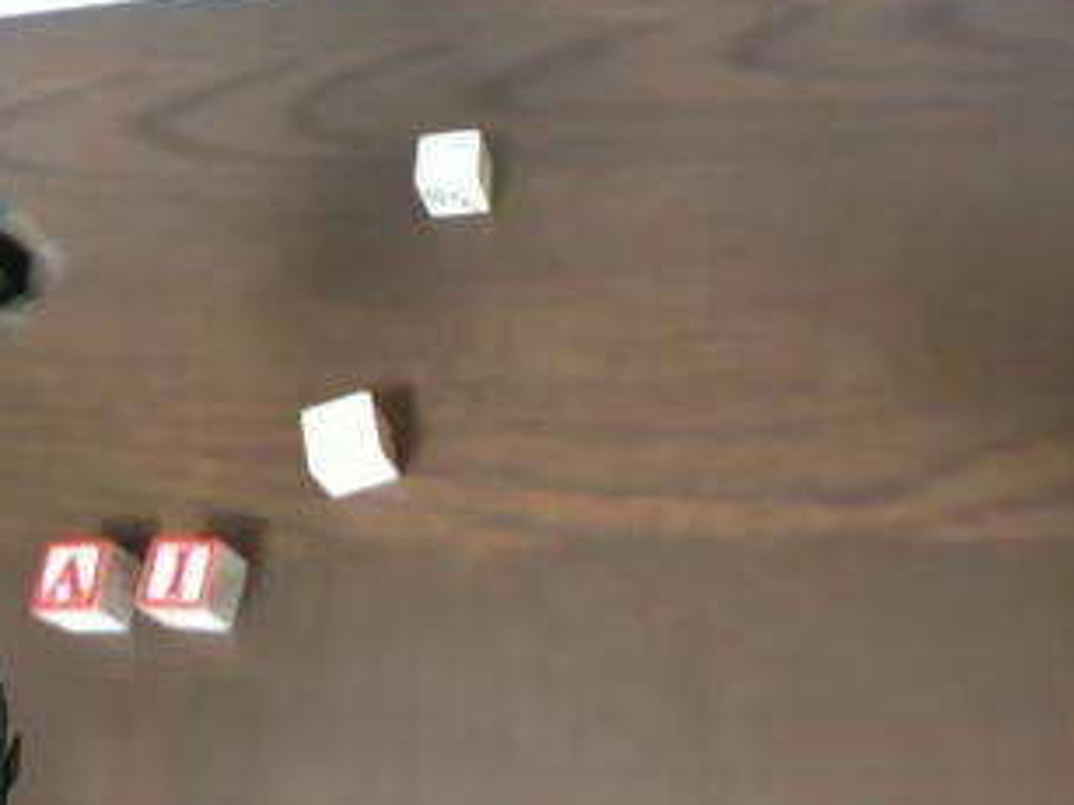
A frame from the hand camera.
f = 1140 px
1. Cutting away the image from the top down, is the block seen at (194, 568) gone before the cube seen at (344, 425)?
No
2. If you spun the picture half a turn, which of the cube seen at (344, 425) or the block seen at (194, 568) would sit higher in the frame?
The block
